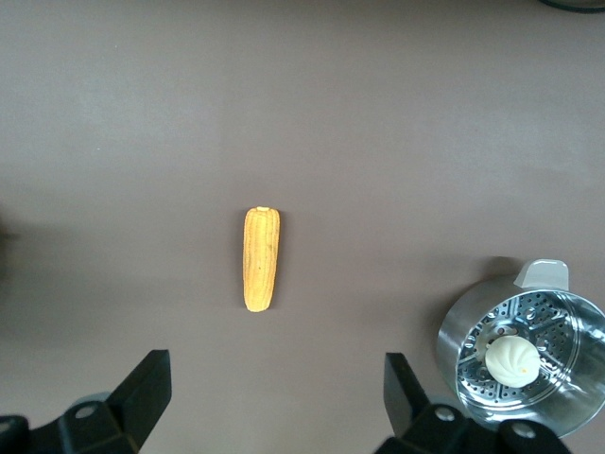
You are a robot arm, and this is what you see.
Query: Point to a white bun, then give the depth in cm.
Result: <511, 359>, 55.6cm
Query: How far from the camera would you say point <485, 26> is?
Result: 51.7cm.
